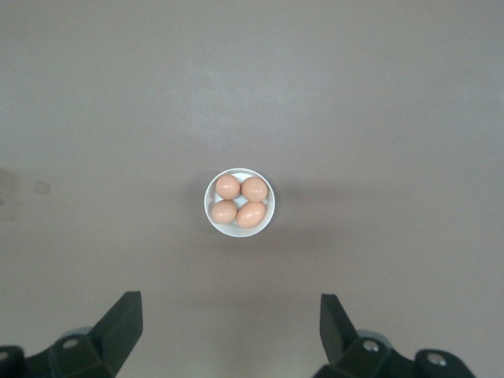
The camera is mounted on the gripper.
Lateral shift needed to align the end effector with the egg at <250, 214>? right 9 millimeters
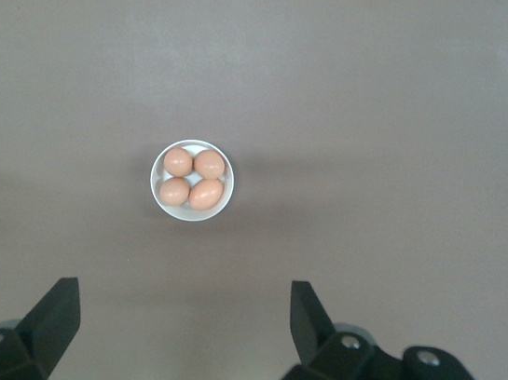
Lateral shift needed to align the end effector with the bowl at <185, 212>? left 24 millimeters
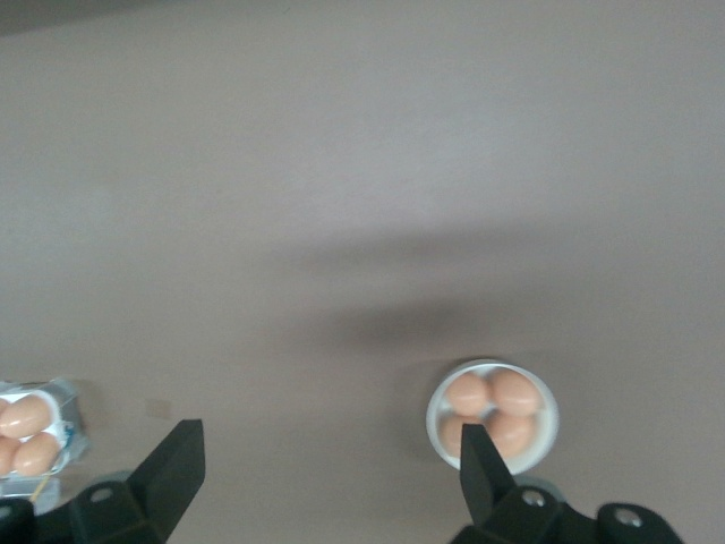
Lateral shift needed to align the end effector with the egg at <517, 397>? right 156 millimeters
